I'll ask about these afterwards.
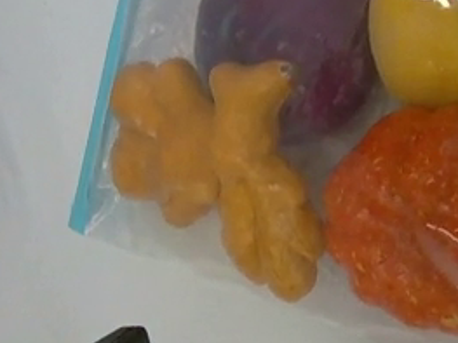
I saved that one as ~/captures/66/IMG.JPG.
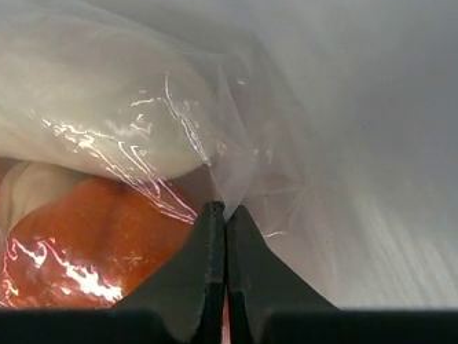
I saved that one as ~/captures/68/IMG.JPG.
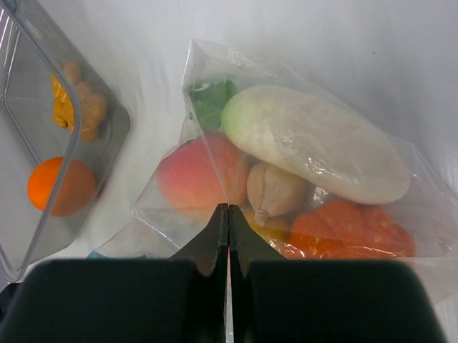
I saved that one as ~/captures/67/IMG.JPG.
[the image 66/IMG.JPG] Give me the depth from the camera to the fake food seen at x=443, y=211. 8.0 inches
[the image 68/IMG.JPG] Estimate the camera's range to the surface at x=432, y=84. 5.8 inches
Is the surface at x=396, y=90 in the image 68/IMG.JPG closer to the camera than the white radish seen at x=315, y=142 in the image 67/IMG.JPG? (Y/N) Y
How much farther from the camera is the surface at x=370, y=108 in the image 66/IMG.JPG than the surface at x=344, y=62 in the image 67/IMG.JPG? 1.6 inches
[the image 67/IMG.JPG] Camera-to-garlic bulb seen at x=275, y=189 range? 7.5 inches
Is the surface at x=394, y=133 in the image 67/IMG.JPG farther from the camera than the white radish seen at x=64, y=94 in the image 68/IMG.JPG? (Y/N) Y
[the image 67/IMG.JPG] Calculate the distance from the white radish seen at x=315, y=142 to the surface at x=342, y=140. 0.7 inches
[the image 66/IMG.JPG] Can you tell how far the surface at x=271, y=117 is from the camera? 9.9 inches
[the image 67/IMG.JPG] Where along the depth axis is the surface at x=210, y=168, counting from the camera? 8.1 inches
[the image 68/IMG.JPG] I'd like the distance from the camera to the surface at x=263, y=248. 4.3 inches
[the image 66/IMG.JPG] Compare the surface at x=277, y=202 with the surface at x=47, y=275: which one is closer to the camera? the surface at x=277, y=202
